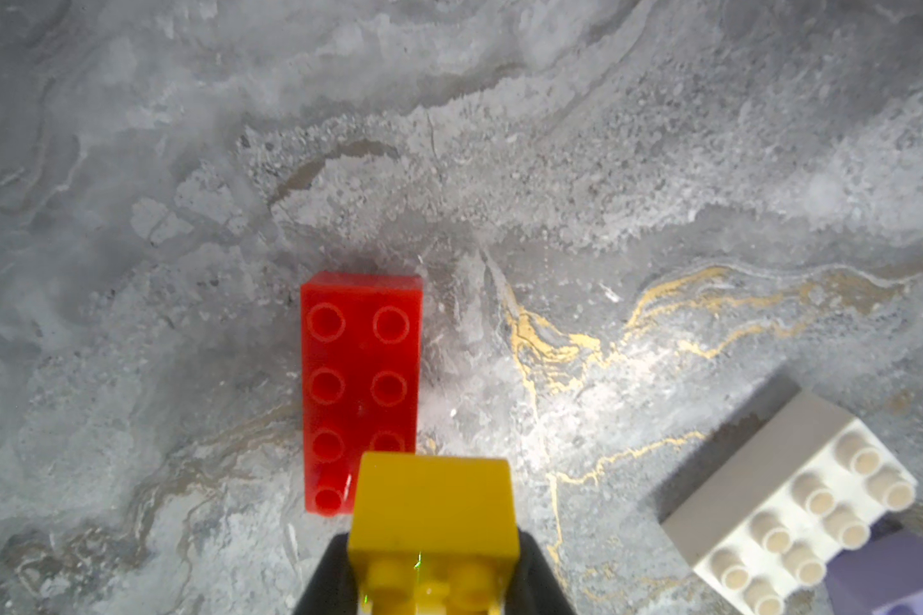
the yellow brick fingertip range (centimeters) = 1.7
